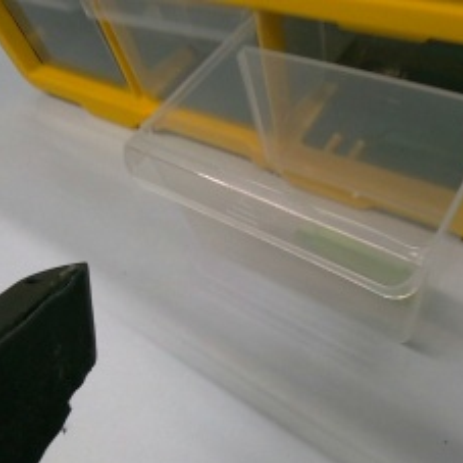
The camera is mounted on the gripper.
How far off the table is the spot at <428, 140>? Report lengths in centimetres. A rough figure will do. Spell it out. seven centimetres
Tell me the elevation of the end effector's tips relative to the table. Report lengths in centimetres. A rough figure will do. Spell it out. eleven centimetres
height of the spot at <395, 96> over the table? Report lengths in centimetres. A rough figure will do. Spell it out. nine centimetres
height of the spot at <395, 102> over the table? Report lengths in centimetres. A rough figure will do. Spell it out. nine centimetres
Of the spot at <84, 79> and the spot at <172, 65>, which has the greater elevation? the spot at <172, 65>
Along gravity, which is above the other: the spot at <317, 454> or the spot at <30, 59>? the spot at <30, 59>
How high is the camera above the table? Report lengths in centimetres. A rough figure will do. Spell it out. twenty-one centimetres
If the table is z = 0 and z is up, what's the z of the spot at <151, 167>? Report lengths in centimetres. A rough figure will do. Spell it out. ten centimetres
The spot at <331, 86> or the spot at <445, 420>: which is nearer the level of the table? the spot at <445, 420>
